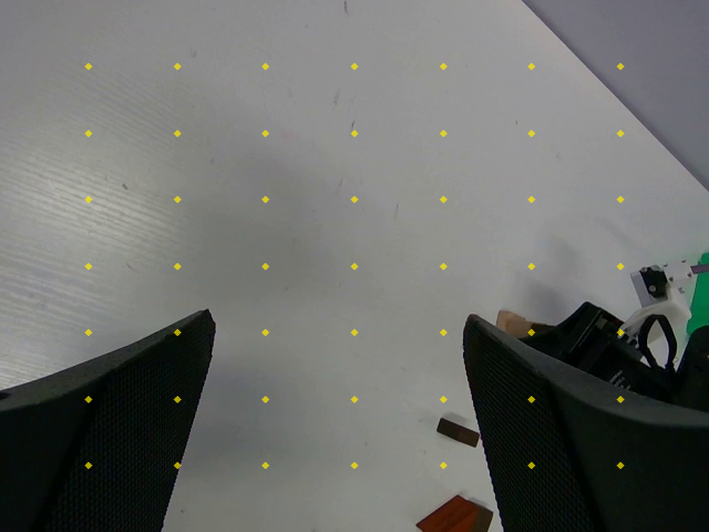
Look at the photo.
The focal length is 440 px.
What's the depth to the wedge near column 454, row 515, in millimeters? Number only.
425
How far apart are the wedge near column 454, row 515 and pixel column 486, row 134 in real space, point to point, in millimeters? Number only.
401
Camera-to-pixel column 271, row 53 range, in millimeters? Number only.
360
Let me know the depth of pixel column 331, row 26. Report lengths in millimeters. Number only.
388
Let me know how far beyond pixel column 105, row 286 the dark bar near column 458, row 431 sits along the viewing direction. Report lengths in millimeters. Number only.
153
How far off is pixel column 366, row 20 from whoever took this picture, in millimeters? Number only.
406
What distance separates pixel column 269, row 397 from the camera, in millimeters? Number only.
354
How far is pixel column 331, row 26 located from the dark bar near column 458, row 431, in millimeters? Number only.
414
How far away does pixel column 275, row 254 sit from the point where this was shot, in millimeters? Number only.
358
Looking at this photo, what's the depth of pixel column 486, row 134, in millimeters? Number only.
482
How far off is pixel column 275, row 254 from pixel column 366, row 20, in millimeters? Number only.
240
